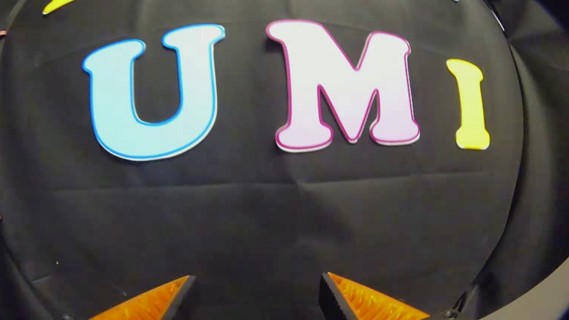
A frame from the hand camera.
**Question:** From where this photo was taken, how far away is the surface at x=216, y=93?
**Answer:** The surface at x=216, y=93 sits about 452 mm away.

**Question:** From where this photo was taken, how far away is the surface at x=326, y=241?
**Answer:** The surface at x=326, y=241 sits about 525 mm away.

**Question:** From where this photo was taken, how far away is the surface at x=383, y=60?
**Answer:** The surface at x=383, y=60 sits about 497 mm away.

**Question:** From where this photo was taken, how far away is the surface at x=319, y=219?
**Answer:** The surface at x=319, y=219 sits about 516 mm away.

